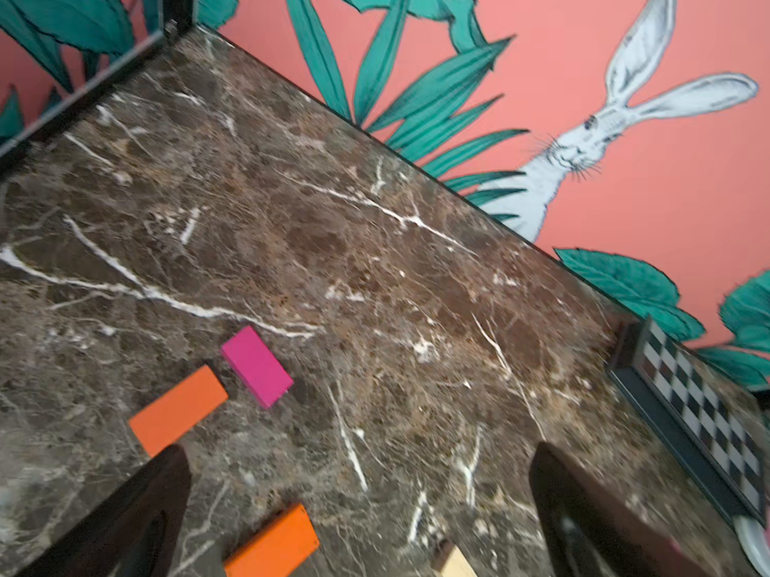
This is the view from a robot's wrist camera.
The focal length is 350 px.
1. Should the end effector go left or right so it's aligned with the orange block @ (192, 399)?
left
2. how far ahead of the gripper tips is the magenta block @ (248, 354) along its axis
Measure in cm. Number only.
17
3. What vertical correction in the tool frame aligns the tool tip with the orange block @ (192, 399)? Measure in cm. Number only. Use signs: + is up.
-11
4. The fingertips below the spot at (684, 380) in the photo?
Yes
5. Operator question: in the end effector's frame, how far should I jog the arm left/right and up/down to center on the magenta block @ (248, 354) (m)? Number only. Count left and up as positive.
(+0.09, -0.11)
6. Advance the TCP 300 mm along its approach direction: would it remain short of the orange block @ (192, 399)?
No
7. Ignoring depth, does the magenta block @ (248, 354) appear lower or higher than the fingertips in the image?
Higher
